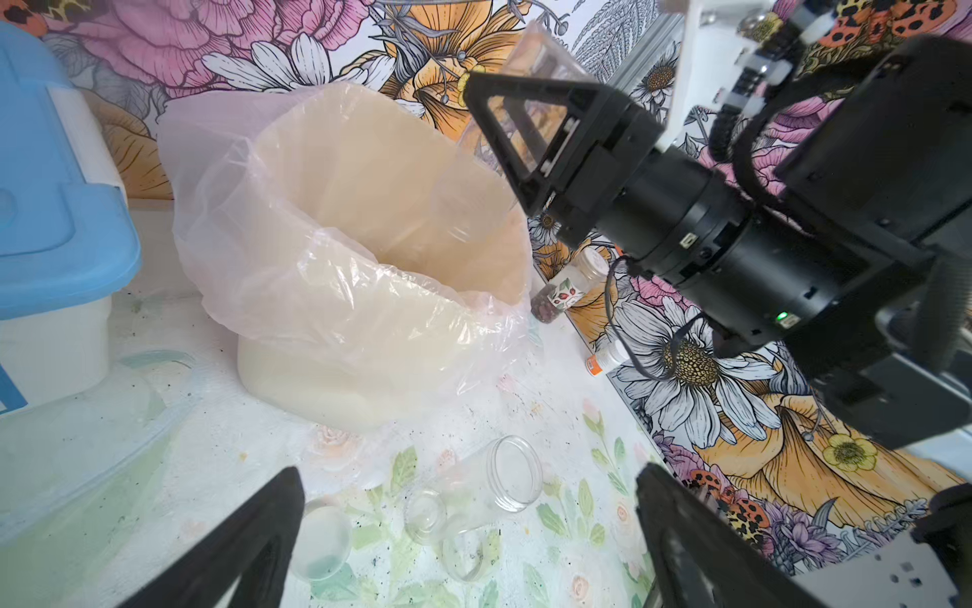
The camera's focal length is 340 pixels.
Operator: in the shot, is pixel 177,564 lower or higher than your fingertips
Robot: Lower
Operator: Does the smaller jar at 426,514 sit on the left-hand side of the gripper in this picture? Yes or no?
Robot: Yes
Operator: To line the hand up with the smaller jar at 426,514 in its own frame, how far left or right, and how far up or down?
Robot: Left by 5.7 cm / down by 29.9 cm
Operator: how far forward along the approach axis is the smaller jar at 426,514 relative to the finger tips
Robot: 18.0 cm
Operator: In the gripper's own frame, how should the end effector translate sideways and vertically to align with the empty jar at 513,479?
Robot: Right by 3.0 cm / down by 16.0 cm
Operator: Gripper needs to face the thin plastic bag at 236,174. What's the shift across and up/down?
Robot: Left by 13.0 cm / up by 5.9 cm
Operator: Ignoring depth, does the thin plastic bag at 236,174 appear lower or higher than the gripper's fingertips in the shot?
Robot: Higher
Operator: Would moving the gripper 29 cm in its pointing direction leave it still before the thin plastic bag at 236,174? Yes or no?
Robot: No
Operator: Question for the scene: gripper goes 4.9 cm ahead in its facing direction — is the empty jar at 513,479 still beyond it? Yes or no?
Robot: Yes
